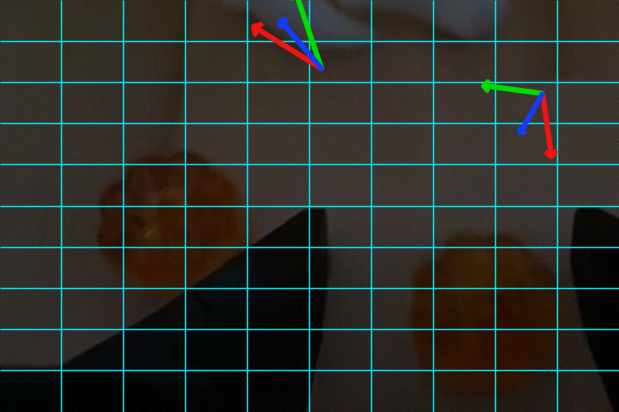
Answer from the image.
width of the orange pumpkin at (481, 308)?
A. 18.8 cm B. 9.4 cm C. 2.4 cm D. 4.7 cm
C
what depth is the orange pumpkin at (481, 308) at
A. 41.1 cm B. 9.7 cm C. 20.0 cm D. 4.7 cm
B
